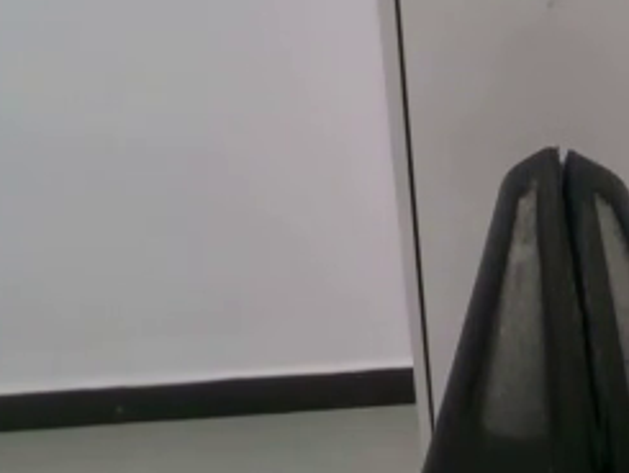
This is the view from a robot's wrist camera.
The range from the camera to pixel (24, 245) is 1159 millimetres.
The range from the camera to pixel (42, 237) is 1150 millimetres.
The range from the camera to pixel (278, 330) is 1243 millimetres.
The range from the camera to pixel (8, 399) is 1360 millimetres.
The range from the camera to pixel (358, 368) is 1291 millimetres.
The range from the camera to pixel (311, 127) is 1001 millimetres.
